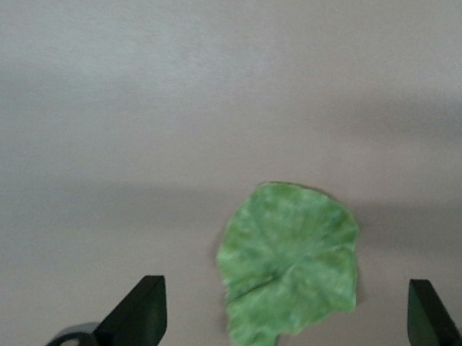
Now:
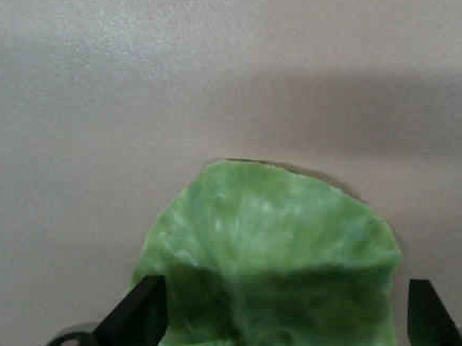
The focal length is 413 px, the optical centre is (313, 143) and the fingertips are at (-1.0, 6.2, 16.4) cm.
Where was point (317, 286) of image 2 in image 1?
[315, 245]
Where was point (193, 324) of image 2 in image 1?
[252, 266]
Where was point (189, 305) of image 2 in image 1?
[251, 256]
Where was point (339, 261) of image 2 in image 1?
[327, 232]
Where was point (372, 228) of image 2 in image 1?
[343, 216]
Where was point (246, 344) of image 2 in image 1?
[280, 275]
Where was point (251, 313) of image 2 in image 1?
[283, 259]
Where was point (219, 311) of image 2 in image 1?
[266, 259]
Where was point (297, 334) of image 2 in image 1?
[306, 270]
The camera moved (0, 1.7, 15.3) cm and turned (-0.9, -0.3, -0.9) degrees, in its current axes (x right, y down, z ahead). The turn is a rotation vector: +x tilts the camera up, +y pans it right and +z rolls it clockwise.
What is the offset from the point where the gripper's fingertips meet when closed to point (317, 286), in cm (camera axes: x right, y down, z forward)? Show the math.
Match in image 1: (315, 245)
Lens distortion: small
Corrected for the turn = (315, 245) rotated by (0.9, 0.3, 0.9) degrees = (316, 238)
Parallax in y = 238 - 286 = -48 px
Pixels from centre = 238 - 143 = 95 px
Depth = (focal length · move down - pixels from centre · move ahead) / parallax = (413 · 1.7 - 95 · 15.3) / (-48) = (702.1 - 1453.5) / (-48) = -751.4 / (-48) = 15.7 cm
Right of the camera = (x - centre x) · depth / focal length = (317 - 313) · 15.7 / 413 = 0.2 cm
Down from the camera = (y - centre y) · depth / focal length = (286 - 143) · 15.7 / 413 = 5.4 cm
From the fingertips = (right, down, depth) - fingertips = (0.2, 5.4, 15.7) - (-1.0, 6.2, 16.4) = (1.2, -0.8, -0.7) cm
Between the fingers? yes
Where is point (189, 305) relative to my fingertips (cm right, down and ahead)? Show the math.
Match in image 1: (251, 256)
Lens distortion: small
Corrected for the turn = (251, 256) rotated by (0.9, 0.3, 0.9) degrees = (252, 248)
Parallax in x = 252 - 189 = 63 px
Pixels from centre = 252 - 313 = -61 px
Depth = (focal length · move right - pixels from centre · move ahead) / parallax = (413 · 0 - (-61) · 15.3) / 63 = (0 - (-933.3)) / 63 = 933.3 / 63 = 14.8 cm
Right of the camera = (x - centre x) · depth / focal length = (189 - 313) · 14.8 / 413 = -4.4 cm
Down from the camera = (y - centre y) · depth / focal length = (305 - 143) · 14.8 / 413 = 5.8 cm
From the fingertips = (right, down, depth) - fingertips = (-4.4, 5.8, 14.8) - (-1.0, 6.2, 16.4) = (-3.4, -0.4, -1.6) cm
Between the fingers? maybe
